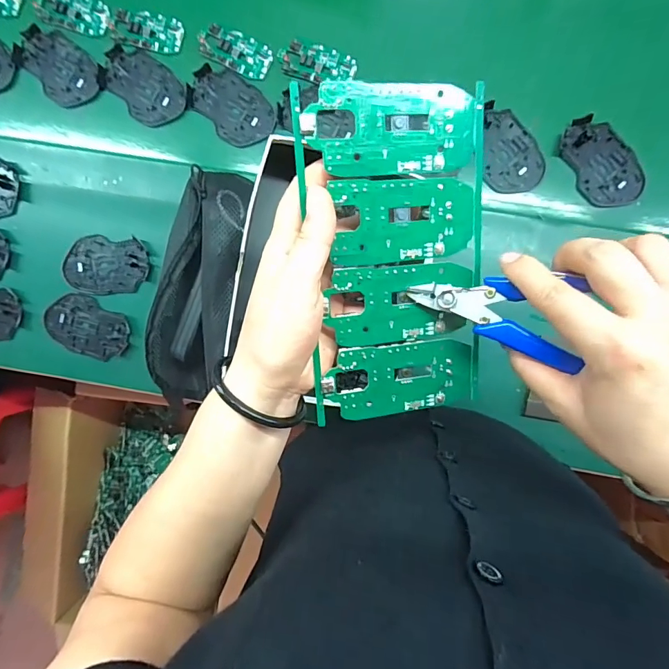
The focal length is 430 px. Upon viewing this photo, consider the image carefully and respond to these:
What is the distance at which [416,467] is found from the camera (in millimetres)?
290

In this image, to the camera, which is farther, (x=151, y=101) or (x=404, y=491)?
(x=151, y=101)

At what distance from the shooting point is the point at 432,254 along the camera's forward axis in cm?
25.5

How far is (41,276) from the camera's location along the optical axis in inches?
22.63

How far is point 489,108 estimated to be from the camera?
51.8 centimetres

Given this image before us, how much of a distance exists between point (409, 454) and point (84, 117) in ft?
1.903

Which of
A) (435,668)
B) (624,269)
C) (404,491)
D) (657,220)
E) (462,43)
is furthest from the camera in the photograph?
(462,43)

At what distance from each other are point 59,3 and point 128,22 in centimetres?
9.4

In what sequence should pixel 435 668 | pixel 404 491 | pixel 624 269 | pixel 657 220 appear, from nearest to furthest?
pixel 435 668
pixel 624 269
pixel 404 491
pixel 657 220

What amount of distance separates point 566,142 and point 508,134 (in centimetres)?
6.7

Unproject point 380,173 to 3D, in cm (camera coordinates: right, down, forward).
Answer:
(2.6, -9.0, 23.8)

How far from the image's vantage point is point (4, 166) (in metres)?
0.551

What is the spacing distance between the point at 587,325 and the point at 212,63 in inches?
21.52

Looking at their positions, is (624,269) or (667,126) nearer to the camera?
(624,269)

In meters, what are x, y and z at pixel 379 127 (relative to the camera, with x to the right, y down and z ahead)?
(0.024, -0.113, 0.232)

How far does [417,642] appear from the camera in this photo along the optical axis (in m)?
0.163

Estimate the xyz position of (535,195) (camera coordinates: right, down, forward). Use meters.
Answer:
(0.244, -0.168, 0.518)

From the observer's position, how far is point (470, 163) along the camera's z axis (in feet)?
0.806

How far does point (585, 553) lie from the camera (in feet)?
0.701

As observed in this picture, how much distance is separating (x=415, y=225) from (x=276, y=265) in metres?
0.085

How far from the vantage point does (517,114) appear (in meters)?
0.520

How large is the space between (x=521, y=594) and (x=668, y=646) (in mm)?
53

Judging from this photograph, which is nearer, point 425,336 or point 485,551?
point 485,551
